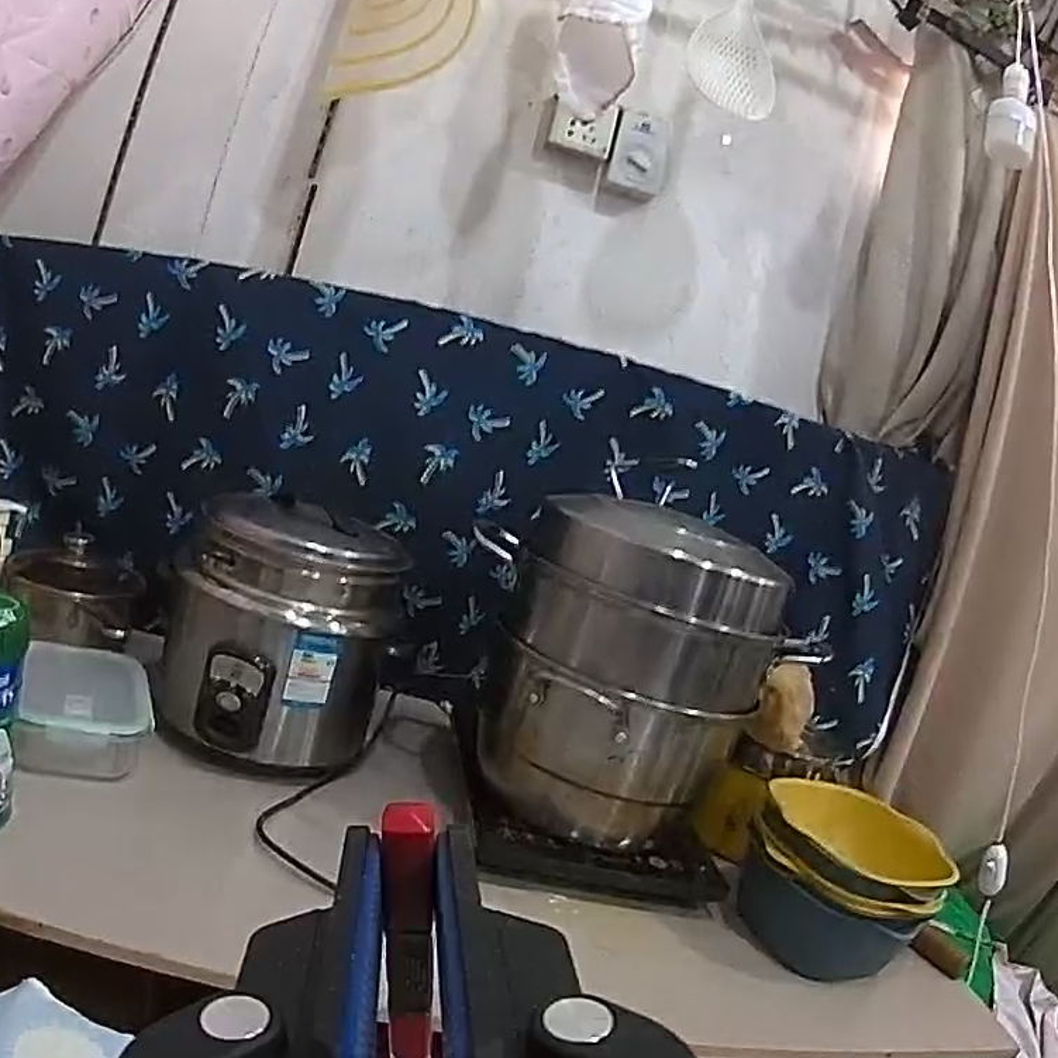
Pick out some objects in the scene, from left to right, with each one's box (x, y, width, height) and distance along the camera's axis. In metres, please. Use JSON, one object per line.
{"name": "clear plastic container", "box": [11, 642, 143, 138], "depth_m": 0.768}
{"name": "silver rice cooker", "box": [154, 494, 257, 281], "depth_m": 0.834}
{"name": "stainless steel steamer pot", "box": [478, 494, 312, 354], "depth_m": 0.773}
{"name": "yellow plastic basin", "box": [769, 778, 190, 117], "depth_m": 0.867}

